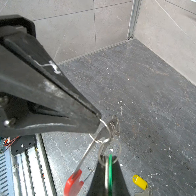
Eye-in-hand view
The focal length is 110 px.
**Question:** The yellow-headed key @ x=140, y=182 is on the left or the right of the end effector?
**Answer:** Right.

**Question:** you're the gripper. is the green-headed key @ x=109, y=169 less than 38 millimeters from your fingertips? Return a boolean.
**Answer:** True

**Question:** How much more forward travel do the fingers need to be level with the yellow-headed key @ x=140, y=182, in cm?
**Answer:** 12.7 centimeters.

